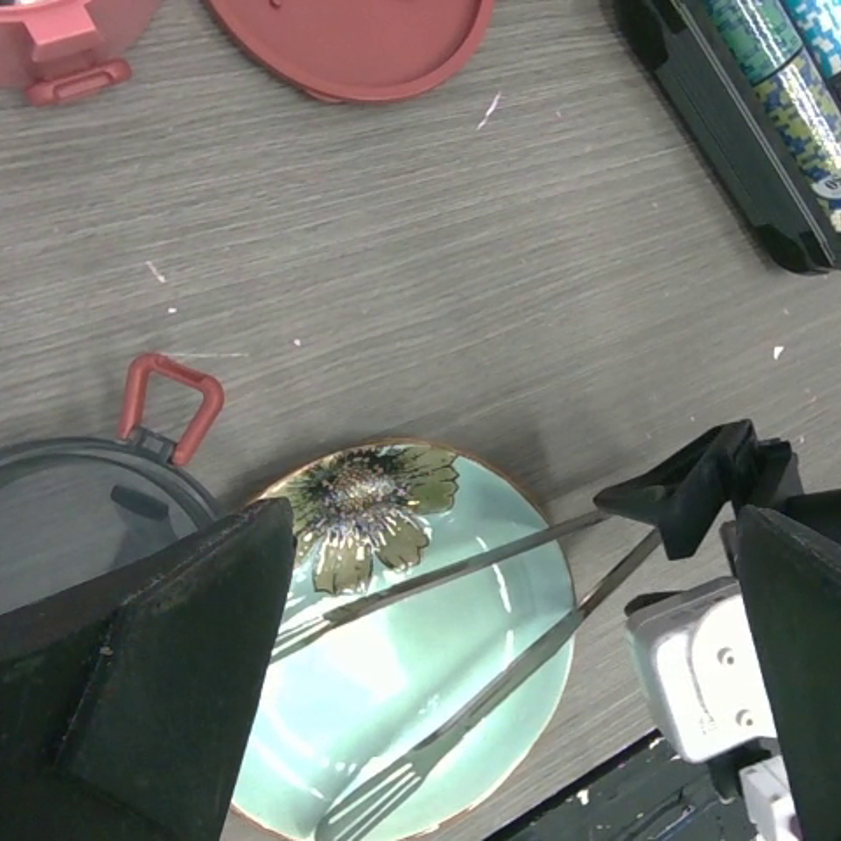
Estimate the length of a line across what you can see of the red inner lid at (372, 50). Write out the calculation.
True size ≈ 10.9 cm
Edges: (246, 50), (475, 50)
Apparent size = 475 - 246 = 229 px
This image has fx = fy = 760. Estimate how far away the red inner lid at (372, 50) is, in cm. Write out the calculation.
Depth = focal length × true size / apparent size = 760 × 10.9 / 229 = 36.2 cm
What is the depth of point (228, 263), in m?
0.345
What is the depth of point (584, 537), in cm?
43.7
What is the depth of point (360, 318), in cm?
37.4
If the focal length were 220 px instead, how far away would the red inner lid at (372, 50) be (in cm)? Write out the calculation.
Depth = focal length × true size / apparent size = 220 × 10.9 / 229 = 10.5 cm
